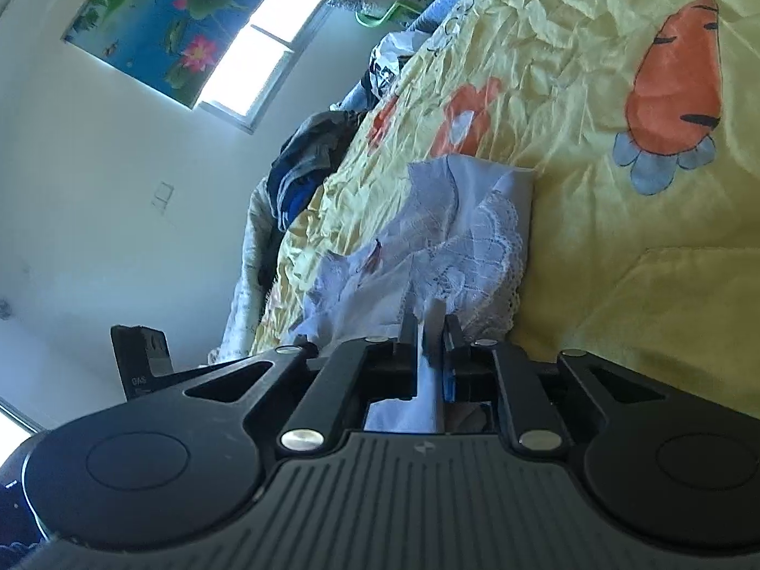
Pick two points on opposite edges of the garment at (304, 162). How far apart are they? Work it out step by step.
Real size: about 28.3 cm
Edges: (270, 204), (347, 111)
Size in the image = sqrt((347 - 270)^2 + (204 - 111)^2) = 121 px
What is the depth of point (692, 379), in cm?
8.3
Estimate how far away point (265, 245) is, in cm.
118.9
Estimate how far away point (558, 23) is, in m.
0.240
